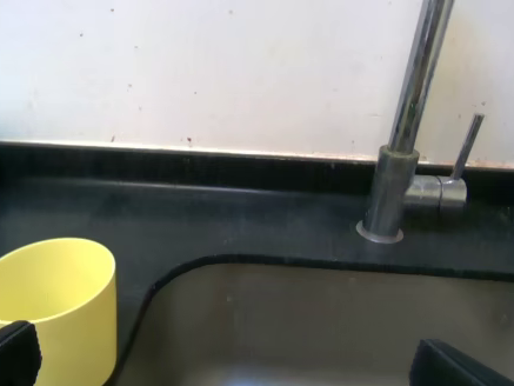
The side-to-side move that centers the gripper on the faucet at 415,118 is 17.2cm right.
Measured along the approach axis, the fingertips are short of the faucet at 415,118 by 29.2cm.
